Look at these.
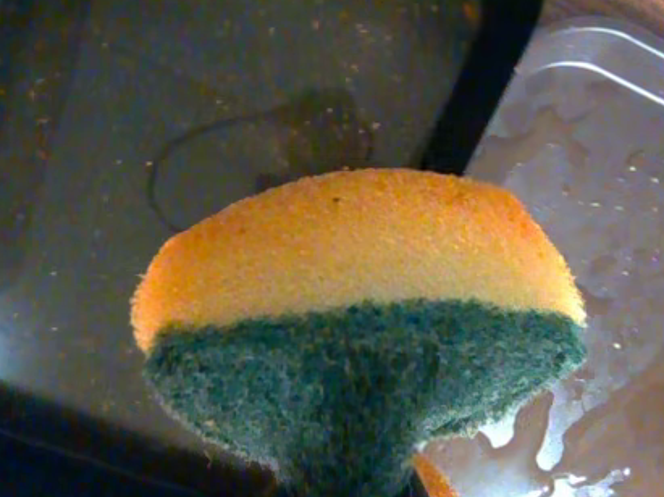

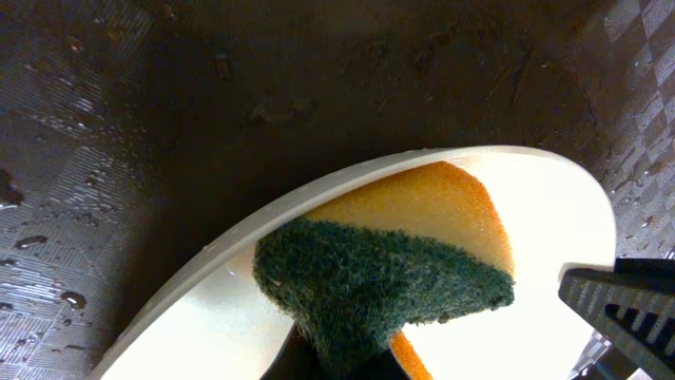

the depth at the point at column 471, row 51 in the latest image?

Maybe 8.5 centimetres.

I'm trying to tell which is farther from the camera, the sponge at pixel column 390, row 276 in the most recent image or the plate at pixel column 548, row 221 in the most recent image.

The plate sits farther back.

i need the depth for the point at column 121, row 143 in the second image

It's 6.2 centimetres away.

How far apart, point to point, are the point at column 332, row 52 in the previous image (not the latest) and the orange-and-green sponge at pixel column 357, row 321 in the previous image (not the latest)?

Just about 16.2 centimetres.

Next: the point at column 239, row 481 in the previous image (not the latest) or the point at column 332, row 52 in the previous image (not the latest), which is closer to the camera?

the point at column 332, row 52 in the previous image (not the latest)

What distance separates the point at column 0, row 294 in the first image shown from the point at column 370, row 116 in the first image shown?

Best guess: 17.1 centimetres.

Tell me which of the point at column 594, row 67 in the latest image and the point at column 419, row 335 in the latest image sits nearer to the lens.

Pretty sure it's the point at column 594, row 67 in the latest image.

